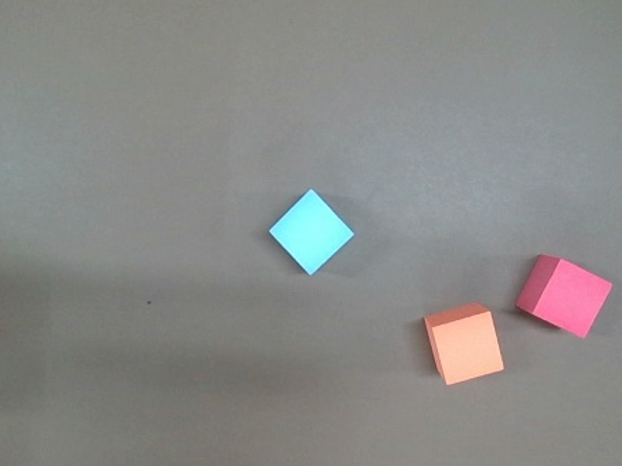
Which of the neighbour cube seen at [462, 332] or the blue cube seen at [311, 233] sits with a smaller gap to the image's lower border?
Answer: the neighbour cube
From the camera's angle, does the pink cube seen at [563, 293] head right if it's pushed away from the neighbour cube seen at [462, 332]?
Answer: yes
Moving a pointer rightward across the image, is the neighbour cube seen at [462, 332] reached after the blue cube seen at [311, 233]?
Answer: yes
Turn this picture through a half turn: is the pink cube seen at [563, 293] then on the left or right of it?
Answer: left
